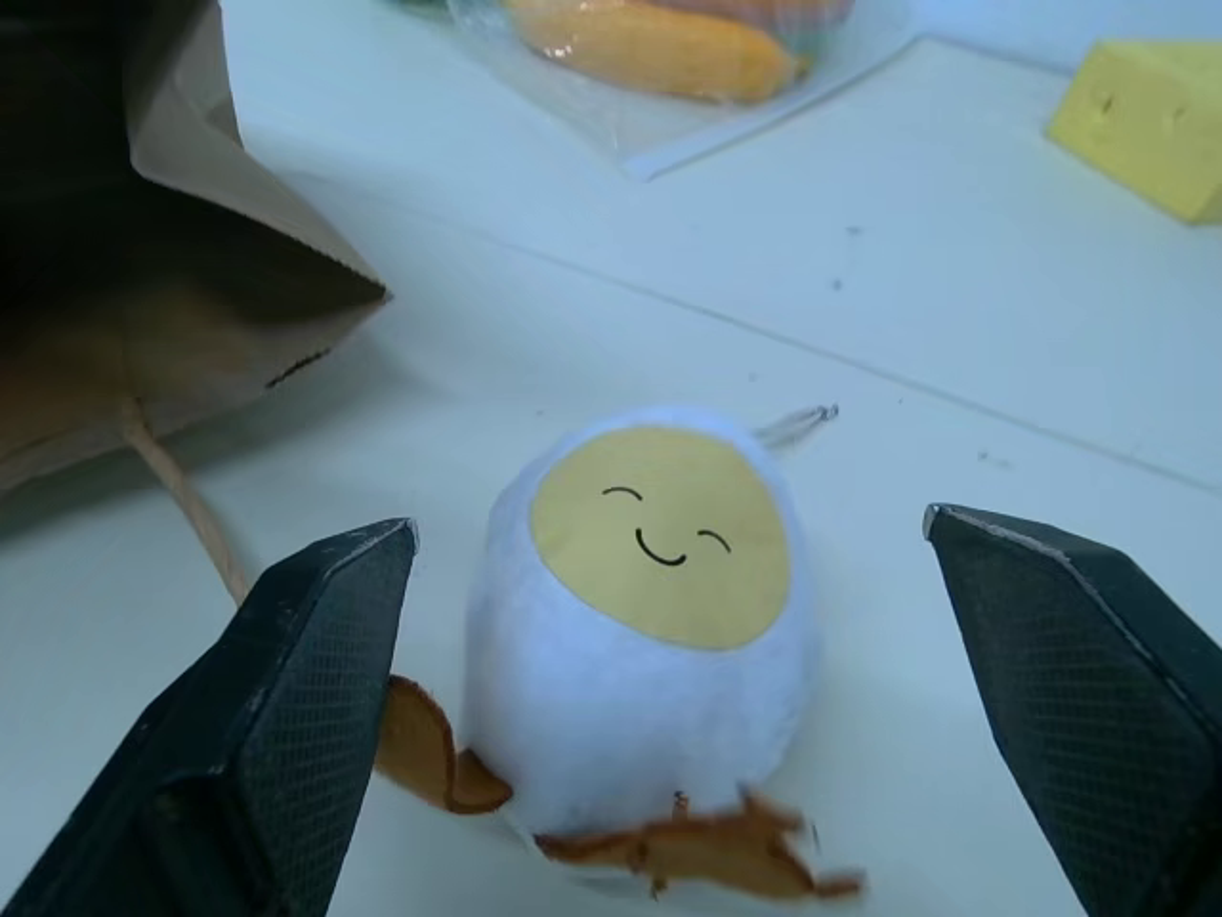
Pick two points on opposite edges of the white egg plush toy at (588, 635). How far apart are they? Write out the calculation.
Real span: about 7.5 cm
Edge pixels: (558, 444), (627, 873)
Apparent span = sqrt((627 - 558)^2 + (873 - 444)^2) = 435 px
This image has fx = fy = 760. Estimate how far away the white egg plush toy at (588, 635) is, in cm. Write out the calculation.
Depth = focal length * real span / apparent span = 760 * 7.5 / 435 = 13.1 cm
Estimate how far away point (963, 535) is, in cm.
9.4
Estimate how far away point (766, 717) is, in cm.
12.5
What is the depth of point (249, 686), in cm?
6.3
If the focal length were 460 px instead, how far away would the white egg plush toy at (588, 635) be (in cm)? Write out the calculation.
Depth = focal length * real span / apparent span = 460 * 7.5 / 435 = 7.9 cm
